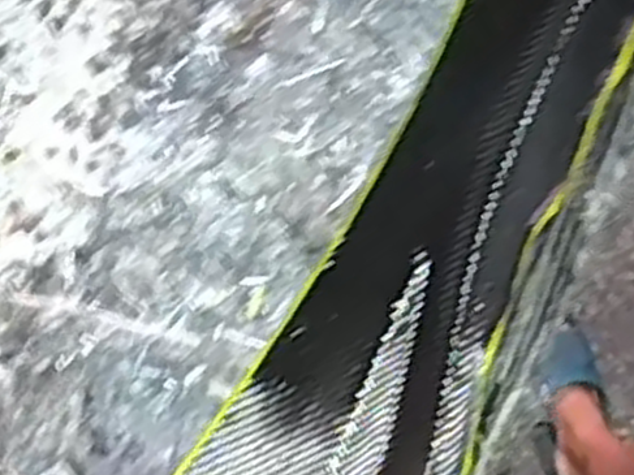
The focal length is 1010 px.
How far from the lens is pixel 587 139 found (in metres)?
0.63

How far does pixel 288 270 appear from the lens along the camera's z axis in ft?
2.29

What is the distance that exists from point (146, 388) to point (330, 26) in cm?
28.7

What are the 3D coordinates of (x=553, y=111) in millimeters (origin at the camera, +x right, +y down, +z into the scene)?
(159, -85, 674)

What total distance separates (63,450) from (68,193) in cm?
17.7

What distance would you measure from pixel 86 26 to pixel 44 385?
0.856 ft

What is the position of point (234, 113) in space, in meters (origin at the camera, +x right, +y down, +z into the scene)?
(-0.059, -0.090, 0.728)

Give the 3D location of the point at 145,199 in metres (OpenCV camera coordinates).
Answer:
(-0.122, -0.028, 0.721)

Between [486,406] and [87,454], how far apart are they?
27.1cm

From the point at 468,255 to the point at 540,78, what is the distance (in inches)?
5.51

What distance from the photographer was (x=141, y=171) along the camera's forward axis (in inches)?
28.58

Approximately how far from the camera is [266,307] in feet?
2.29

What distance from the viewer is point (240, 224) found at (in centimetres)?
71.0

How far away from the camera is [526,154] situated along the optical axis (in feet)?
2.19

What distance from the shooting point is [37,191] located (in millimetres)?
726

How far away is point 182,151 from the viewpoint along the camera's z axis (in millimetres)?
727

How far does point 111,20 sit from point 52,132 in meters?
0.09

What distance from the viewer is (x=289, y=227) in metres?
0.70
